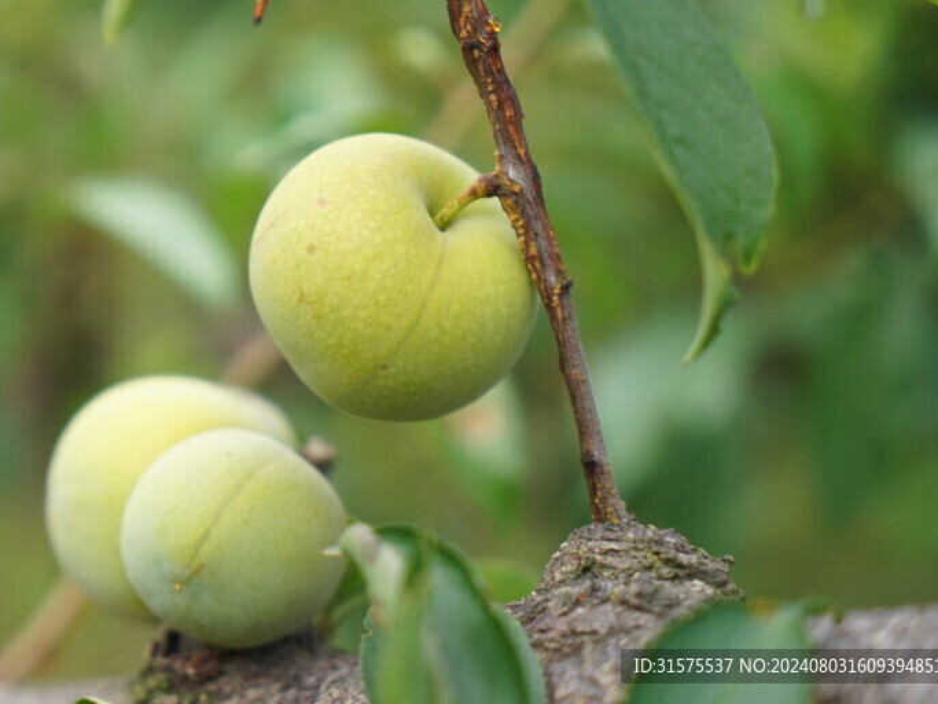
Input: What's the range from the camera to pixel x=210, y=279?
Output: 44.0 centimetres
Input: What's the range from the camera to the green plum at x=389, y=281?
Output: 25.2 centimetres
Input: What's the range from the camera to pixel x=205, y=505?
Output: 27.0 centimetres
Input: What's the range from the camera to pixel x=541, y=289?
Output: 25.3 centimetres
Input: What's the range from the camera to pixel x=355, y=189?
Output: 25.5 centimetres
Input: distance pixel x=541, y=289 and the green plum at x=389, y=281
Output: 2.1 centimetres
